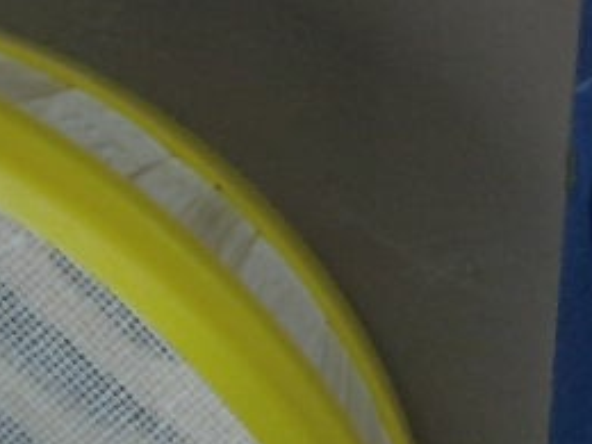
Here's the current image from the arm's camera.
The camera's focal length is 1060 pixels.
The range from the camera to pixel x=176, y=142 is 16cm.
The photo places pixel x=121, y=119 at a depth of 15cm.
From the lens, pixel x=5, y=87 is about 13cm away.
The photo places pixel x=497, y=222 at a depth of 17cm.
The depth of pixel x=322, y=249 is 18cm.
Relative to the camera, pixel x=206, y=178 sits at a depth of 15cm.
